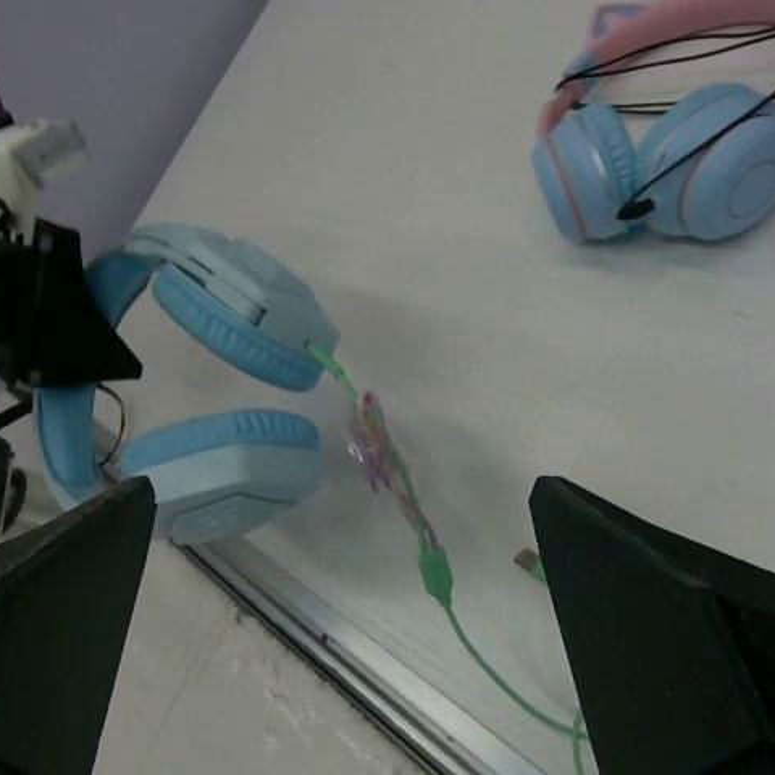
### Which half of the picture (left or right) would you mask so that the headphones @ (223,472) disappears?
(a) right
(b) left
b

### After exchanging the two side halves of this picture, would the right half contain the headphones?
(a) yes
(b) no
a

